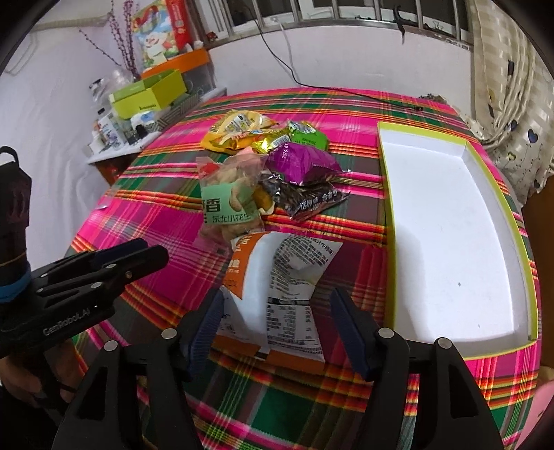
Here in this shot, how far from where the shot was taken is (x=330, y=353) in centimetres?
13.1

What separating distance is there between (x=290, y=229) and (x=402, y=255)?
4.17 inches

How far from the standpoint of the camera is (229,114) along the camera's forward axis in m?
0.297

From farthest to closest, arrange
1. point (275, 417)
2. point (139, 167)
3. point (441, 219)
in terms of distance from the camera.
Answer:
point (139, 167), point (441, 219), point (275, 417)

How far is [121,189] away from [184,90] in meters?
0.473

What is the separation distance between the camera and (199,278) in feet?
0.625

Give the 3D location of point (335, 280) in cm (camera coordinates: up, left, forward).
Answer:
(-3.6, -4.7, 16.4)

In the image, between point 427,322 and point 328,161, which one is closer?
point 427,322

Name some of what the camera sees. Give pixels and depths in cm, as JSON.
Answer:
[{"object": "tray", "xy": [450, 242], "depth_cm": 15.2}]

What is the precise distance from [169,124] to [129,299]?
601 mm

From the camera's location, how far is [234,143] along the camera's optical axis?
25.8 cm

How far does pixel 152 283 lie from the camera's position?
0.197m

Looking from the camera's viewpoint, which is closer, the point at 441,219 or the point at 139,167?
the point at 441,219

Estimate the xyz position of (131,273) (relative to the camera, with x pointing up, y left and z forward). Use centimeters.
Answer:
(-2.5, 9.7, 11.8)

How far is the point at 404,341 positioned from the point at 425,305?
9.3 centimetres

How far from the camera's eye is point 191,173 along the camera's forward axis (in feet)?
1.007

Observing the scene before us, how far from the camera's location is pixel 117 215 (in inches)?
11.64

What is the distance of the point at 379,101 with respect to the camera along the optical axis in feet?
1.218
